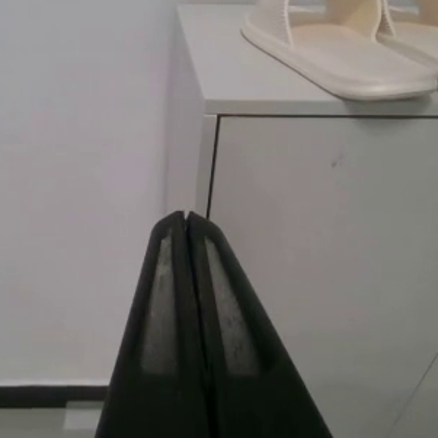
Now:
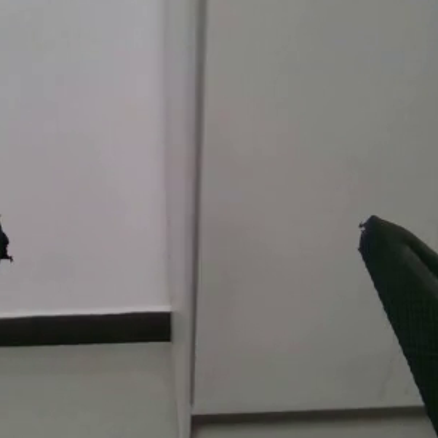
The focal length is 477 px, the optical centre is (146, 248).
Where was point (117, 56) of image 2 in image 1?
[120, 188]
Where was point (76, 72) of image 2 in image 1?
[80, 199]
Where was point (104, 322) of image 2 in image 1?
[94, 390]
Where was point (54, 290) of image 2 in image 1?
[49, 364]
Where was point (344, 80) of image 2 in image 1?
[326, 319]
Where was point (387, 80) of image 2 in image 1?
[363, 318]
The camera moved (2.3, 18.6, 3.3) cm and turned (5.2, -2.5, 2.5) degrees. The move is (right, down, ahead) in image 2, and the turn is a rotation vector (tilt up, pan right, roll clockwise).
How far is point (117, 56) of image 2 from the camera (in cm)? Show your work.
Match in image 1: (120, 188)
Lens distortion: small
Without the rotation = (120, 188) rotated by (-5.2, 2.5, -2.5) degrees = (139, 232)
Shift in y = 232 - 56 = 176 px
Pixels from centre = 232 - 248 = -16 px
Depth = (focal length * move down - pixels from centre * move ahead) / shift = (477 * 18.6 - (-16) * 3.3) / 176 = (8872.2 - (-52.8)) / 176 = 8925 / 176 = 50.7 cm
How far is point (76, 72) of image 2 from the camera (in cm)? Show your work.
Match in image 1: (80, 199)
Lens distortion: small
Without the rotation = (80, 199) rotated by (-5.2, 2.5, -2.5) degrees = (100, 245)
Shift in y = 245 - 72 = 173 px
Pixels from centre = 245 - 248 = -3 px
Depth = (focal length * move down - pixels from centre * move ahead) / shift = (477 * 18.6 - (-3) * 3.3) / 173 = (8872.2 - (-9.9)) / 173 = 8882.1 / 173 = 51.3 cm
